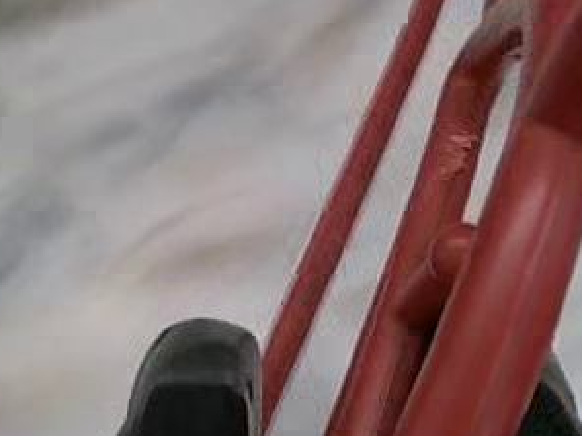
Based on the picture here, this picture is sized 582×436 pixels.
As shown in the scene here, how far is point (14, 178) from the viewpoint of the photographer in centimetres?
94.4

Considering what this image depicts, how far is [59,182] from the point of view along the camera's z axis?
93.6 cm

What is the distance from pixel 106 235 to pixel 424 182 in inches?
32.39

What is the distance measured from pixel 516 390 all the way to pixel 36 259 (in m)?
0.890

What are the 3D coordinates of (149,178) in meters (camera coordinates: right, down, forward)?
(-0.165, -0.044, 0.929)

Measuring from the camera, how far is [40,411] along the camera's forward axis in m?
0.817

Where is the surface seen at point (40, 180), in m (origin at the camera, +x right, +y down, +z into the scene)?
(-0.297, -0.043, 0.940)

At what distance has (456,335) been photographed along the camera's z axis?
60 millimetres

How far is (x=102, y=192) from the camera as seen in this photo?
0.926 meters

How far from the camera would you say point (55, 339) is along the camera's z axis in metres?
0.848

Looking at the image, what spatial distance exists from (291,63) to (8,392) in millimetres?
507

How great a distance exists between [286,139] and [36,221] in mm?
305

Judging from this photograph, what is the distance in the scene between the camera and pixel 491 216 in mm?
64

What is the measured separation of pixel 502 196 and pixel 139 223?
33.82 inches

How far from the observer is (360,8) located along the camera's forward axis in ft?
3.343

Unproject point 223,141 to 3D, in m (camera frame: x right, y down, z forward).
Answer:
(-0.080, -0.088, 0.943)

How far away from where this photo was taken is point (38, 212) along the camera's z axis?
920 mm
